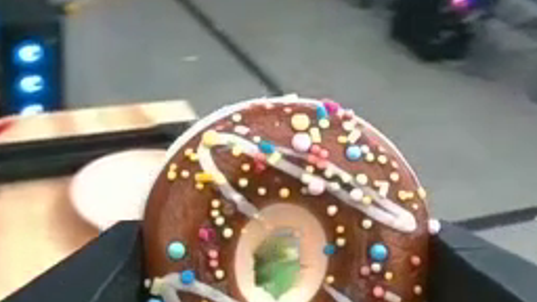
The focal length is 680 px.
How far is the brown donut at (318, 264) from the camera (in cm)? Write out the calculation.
Real size ~ 4.1 cm
Endpoints: (145, 247), (426, 276)
Size in pixels = sqrt((426 - 145)**2 + (276 - 247)**2) = 282 px
Distance from the camera = focal length * real size / size in pixels = 680 * 4.1 / 282 = 9.9 cm
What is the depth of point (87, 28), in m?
3.75
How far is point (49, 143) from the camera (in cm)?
96.2
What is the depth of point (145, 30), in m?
3.80
